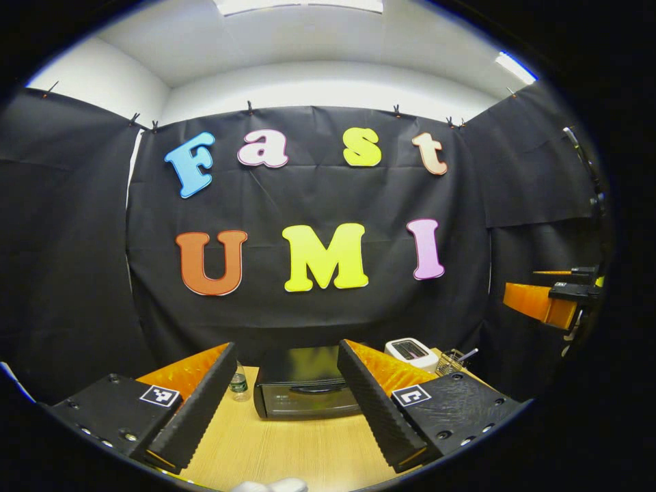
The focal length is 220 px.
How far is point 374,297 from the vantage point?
0.846m

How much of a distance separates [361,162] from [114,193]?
1123mm

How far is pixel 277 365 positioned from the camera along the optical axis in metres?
0.473

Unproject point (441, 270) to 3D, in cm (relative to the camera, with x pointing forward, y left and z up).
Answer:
(90.5, -52.6, -12.0)

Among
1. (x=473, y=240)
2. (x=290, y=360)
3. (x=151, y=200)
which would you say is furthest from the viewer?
(x=473, y=240)

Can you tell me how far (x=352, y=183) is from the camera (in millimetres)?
910

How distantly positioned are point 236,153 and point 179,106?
2.946ft

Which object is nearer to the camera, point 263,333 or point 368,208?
point 263,333

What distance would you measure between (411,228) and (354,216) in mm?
255

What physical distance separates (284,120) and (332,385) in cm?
116.0

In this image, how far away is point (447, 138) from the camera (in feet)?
3.265

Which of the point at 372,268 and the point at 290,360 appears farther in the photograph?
the point at 372,268

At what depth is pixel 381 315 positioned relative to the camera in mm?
837

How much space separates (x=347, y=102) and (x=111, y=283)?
60.75 inches

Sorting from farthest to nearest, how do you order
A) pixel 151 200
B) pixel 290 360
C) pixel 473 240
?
pixel 473 240, pixel 151 200, pixel 290 360

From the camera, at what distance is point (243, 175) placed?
0.832m

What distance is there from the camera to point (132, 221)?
66.7 centimetres

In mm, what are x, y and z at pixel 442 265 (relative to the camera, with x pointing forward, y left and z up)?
(919, -541, -97)

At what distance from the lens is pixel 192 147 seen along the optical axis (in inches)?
30.66

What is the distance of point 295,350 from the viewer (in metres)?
0.577

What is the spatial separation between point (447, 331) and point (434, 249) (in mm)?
481

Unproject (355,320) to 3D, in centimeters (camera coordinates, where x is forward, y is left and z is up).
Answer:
(82.0, -11.9, -33.4)

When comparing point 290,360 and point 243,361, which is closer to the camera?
point 290,360
